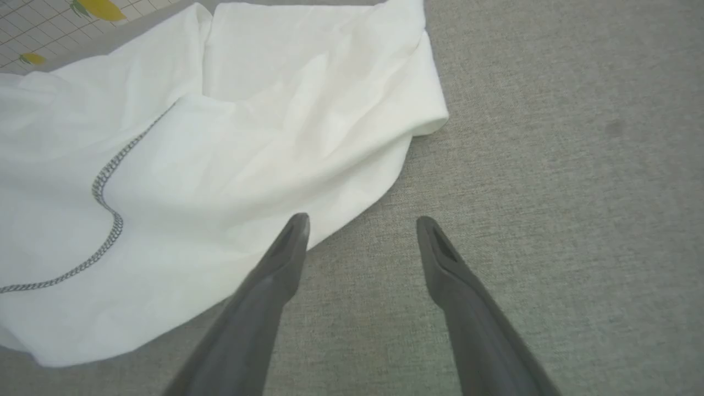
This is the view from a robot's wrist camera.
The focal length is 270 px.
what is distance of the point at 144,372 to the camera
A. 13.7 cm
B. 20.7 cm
A
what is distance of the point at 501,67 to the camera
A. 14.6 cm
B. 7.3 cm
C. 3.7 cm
A
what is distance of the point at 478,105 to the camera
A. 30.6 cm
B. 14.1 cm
B
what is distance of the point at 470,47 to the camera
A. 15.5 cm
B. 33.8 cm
A
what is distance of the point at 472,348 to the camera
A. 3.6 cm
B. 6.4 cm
B
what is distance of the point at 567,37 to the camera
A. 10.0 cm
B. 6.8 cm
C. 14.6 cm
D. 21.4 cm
C
